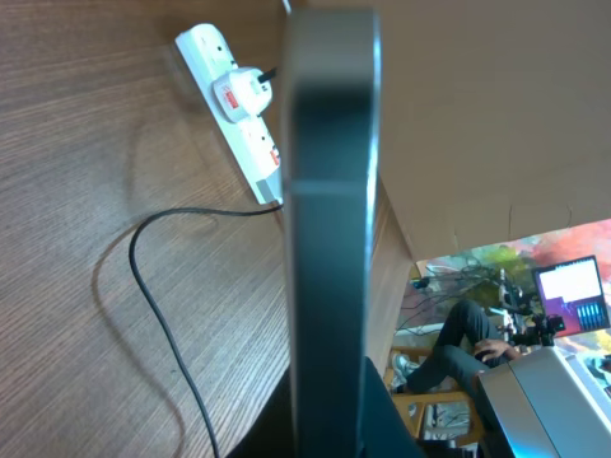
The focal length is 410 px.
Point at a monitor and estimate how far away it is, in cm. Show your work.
Location: (568, 280)
Edge pixels: (563, 262), (580, 333)
Apparent size = sqrt((580 - 563)^2 + (333 - 262)^2) = 73 px
True size: about 42.1 cm
Distance = focal length * true size / apparent size = 410 * 42.1 / 73 = 236.5 cm
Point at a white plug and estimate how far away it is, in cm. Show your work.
Location: (243, 93)
Edge pixels: (234, 70), (256, 114)
Apparent size = sqrt((256 - 234)^2 + (114 - 70)^2) = 49 px
True size: about 4.9 cm
Distance = focal length * true size / apparent size = 410 * 4.9 / 49 = 41.0 cm
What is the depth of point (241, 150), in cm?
47.0
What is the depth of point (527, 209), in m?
0.817
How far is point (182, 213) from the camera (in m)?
0.389
